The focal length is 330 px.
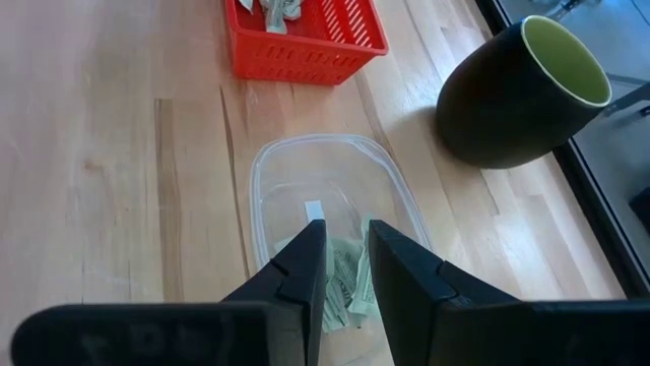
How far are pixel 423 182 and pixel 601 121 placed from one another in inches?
110.00

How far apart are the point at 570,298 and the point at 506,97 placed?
0.191 m

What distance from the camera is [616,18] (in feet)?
10.706

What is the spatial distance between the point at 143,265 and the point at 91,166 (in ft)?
0.210

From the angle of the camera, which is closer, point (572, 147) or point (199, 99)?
point (199, 99)

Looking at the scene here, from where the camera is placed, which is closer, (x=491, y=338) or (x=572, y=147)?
(x=491, y=338)

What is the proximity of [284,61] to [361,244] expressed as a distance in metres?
0.138

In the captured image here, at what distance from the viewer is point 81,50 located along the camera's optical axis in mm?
209

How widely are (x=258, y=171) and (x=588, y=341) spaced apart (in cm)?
20.1

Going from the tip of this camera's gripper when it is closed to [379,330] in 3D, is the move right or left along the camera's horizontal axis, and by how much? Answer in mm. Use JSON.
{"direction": "right", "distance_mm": 25}

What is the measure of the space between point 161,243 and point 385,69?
24.6cm

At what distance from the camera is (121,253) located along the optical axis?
17.3 cm

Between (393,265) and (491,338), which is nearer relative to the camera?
(491,338)

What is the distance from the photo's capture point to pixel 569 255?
31.1cm

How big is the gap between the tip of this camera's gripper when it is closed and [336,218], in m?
0.123

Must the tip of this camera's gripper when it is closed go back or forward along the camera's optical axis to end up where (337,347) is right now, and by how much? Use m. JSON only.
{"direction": "forward", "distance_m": 0.084}

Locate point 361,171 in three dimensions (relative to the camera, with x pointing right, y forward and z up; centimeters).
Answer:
(2.9, 25.7, 0.8)

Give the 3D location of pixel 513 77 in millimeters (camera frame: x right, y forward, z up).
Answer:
(132, 228, 72)

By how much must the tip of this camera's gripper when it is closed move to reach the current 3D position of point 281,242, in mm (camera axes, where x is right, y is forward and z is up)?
(-36, 100, -19)

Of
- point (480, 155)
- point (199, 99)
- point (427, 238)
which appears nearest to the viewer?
point (199, 99)

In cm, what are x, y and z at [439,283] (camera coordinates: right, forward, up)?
(2.3, 6.6, -2.0)

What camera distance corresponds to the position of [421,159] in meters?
0.288

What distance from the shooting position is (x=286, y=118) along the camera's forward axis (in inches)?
9.84

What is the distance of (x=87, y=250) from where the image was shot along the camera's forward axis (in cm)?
16.8

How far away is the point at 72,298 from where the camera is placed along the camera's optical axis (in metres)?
0.158

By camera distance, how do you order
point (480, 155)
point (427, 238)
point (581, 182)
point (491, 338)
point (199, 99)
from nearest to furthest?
point (491, 338) < point (199, 99) < point (427, 238) < point (480, 155) < point (581, 182)

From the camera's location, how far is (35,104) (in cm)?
18.6
